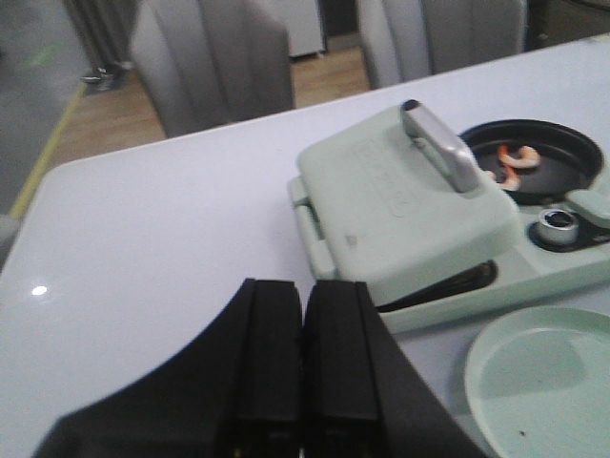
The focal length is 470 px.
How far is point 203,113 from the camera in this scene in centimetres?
164.2

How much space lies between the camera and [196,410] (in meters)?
0.067

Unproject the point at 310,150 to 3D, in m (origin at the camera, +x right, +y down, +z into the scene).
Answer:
(0.005, -0.072, 0.582)

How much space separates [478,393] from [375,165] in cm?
24.0

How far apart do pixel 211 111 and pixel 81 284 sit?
1.132 m

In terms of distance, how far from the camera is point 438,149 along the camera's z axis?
0.428 metres

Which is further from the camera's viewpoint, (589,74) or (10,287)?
(589,74)

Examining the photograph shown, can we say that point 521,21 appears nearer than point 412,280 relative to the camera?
No

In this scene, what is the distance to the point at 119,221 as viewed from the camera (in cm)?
71.5

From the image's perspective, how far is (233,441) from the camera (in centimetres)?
7.2

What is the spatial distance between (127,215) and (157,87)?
87.6cm

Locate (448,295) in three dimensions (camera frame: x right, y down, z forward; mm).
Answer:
(129, 79, 425)

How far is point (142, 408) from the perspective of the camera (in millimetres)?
67

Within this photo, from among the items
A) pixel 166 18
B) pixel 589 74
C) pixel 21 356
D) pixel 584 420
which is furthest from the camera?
pixel 166 18

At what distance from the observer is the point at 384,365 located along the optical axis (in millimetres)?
83

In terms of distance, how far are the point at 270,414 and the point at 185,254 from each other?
1.899 ft

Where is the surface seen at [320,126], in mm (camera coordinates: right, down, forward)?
(28, -151, 869)

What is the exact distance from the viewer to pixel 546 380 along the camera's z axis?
0.404 metres

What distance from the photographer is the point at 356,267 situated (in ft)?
1.342

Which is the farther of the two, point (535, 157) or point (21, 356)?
point (535, 157)

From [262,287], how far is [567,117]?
0.792 meters

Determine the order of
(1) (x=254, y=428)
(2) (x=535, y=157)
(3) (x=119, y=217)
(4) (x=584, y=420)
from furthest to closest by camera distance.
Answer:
(3) (x=119, y=217), (2) (x=535, y=157), (4) (x=584, y=420), (1) (x=254, y=428)

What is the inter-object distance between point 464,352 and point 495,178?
221 millimetres
